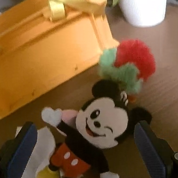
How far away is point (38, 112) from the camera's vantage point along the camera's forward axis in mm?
279

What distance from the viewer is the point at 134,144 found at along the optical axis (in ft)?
0.635

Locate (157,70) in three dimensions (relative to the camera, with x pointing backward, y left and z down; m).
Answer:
(-0.260, -0.116, -0.030)

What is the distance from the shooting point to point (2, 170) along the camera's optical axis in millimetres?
66

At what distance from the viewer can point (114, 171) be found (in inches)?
7.05

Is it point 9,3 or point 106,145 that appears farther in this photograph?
point 9,3

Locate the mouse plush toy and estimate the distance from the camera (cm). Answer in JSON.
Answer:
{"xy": [93, 135], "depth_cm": 17.3}

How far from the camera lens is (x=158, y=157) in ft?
0.244

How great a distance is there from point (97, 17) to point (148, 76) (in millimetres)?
126

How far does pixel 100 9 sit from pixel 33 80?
168mm

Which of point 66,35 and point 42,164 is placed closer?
point 42,164

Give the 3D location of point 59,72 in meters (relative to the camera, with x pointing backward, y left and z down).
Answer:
(-0.298, 0.054, -0.029)

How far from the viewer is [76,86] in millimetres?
291

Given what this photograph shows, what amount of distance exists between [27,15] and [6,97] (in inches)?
8.04

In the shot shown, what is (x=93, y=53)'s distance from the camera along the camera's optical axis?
0.304 meters

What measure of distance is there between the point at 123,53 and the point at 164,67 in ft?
0.284

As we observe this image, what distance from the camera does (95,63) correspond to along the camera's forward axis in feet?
0.988

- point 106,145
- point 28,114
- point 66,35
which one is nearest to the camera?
point 106,145
